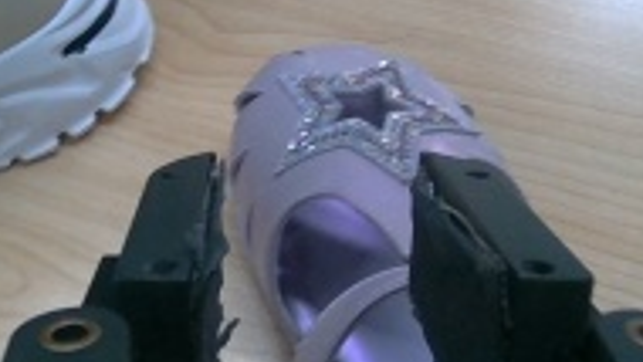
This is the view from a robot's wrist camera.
With point (79,49) as zero, what's the depth of point (262,25)? Round it.
Answer:
Roughly 5 centimeters
Do you think point (519,93) or point (401,137) is closer to the camera?
Answer:
Point (401,137)
Point (228,109) is how far from the camera? Round it.
Answer:
Roughly 25 centimeters
How far is point (126,59) to point (262,25)? Round it.
Answer:
Roughly 6 centimeters
Compute the depth of point (126,59) in camera coordinates. Round it.
Answer:
Roughly 24 centimeters
camera to point (580,302) distance pls
Round it.
Answer:
Roughly 7 centimeters
